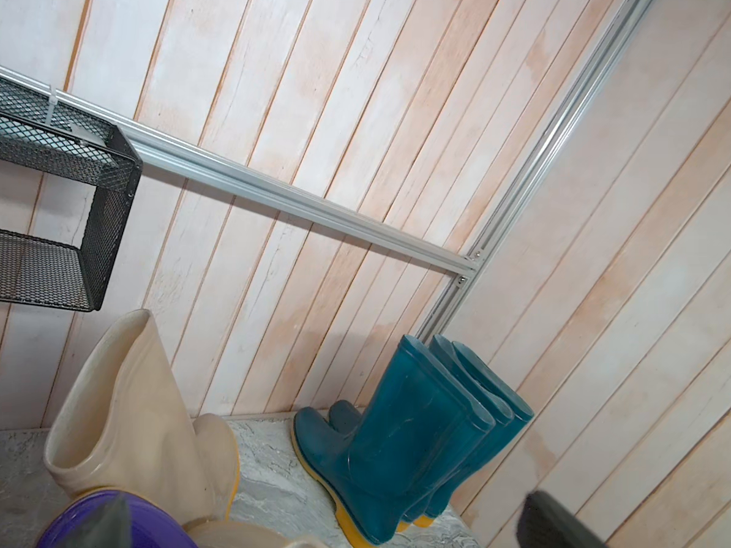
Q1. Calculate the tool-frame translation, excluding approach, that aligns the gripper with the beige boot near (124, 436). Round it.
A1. 0.15m left / 0.14m down

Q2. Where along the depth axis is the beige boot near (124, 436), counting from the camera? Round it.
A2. ~0.30m

